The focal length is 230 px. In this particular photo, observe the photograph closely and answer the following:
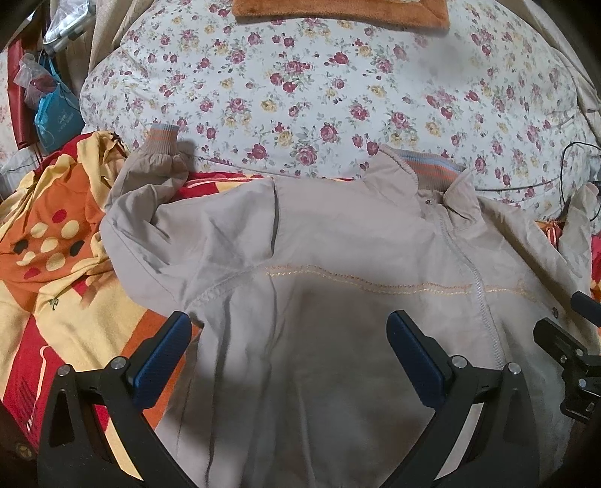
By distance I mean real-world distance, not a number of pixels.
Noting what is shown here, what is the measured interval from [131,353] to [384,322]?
0.189m

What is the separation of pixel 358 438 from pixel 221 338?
0.092 metres

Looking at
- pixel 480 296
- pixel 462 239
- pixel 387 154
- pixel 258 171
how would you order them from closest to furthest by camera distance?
pixel 480 296 → pixel 462 239 → pixel 387 154 → pixel 258 171

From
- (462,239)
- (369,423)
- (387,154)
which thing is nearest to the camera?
(369,423)

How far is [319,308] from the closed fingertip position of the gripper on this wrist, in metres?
0.025

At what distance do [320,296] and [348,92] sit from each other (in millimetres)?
309

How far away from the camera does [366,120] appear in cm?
29.0

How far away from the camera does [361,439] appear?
0.085 metres

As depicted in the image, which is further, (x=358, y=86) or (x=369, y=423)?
(x=358, y=86)

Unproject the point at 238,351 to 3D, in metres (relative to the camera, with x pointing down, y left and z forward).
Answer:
(0.057, 0.028, 0.114)

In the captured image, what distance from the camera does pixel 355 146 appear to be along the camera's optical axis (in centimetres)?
30.4

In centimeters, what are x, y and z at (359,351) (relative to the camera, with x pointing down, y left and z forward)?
(6.3, -4.2, 12.4)

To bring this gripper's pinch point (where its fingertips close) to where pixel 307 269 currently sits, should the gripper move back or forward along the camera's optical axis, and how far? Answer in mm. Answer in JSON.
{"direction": "forward", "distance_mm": 35}

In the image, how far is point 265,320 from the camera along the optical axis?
134mm

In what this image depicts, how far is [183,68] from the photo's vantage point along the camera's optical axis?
0.333 metres

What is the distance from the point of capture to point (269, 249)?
0.613 feet

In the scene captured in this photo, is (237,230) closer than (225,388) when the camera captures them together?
No

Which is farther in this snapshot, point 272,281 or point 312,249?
point 312,249

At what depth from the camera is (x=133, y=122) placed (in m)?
0.361

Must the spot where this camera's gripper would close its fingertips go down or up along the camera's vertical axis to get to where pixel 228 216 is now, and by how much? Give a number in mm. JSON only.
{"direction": "up", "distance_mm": 59}

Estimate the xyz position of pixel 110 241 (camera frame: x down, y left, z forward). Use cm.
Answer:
(-0.4, 15.2, 15.3)

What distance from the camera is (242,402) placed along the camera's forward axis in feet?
0.320

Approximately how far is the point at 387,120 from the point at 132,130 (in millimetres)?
493

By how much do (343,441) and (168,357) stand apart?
95mm

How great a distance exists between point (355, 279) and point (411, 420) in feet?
0.353

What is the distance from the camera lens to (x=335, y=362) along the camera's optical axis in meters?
0.121

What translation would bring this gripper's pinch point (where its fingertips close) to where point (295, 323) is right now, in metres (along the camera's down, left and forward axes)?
(0.013, -0.004, 0.007)
